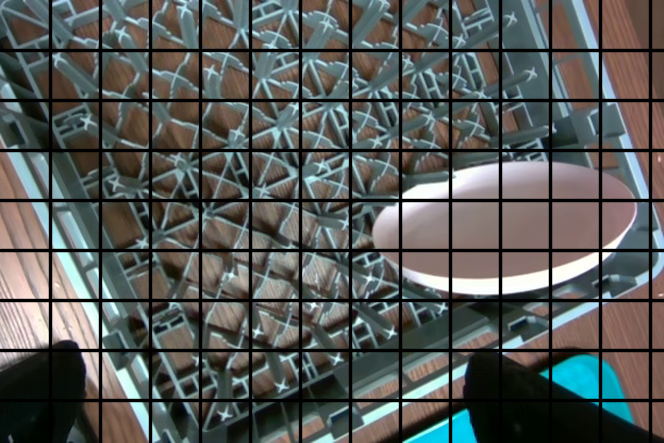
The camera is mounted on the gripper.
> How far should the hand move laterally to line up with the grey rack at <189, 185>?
8.7 centimetres to the left
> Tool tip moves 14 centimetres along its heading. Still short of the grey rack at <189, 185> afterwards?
yes
